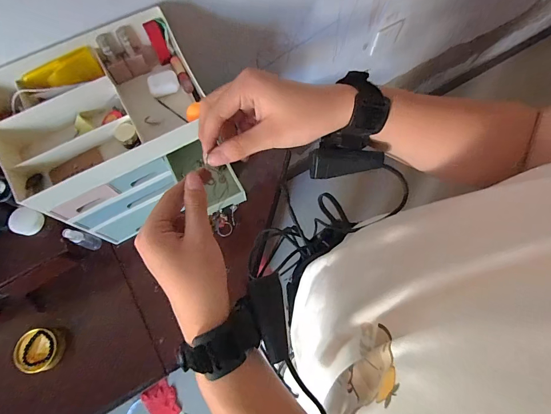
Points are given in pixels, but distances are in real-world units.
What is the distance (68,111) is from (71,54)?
8.9 cm

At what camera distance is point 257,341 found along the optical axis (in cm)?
27.1

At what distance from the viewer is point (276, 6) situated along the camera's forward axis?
66.4cm

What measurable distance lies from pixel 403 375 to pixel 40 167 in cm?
56.8

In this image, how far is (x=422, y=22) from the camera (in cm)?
99.5

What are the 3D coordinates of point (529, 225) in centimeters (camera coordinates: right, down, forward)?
(15.3, 1.1, 19.4)

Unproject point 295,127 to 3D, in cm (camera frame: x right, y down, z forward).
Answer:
(1.7, -6.9, 27.9)

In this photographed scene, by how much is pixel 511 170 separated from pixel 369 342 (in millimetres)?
213

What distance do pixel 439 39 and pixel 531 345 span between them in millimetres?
1273

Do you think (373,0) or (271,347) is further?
(373,0)

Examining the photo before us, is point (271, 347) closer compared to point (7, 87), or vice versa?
point (271, 347)

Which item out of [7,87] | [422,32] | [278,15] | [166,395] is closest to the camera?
[7,87]

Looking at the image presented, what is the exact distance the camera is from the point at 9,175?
480 millimetres

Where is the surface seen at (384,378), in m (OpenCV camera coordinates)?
(0.074, 0.117, 0.220)

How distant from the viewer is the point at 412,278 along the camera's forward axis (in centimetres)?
25.6

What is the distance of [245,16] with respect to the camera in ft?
2.136

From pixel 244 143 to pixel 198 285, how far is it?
4.86 inches

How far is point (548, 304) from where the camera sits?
0.505 ft

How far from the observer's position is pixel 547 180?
208 millimetres

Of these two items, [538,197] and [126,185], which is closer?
[538,197]

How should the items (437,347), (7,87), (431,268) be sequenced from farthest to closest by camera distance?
1. (7,87)
2. (431,268)
3. (437,347)

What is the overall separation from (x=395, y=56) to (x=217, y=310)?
1116mm

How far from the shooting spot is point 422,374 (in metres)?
0.192
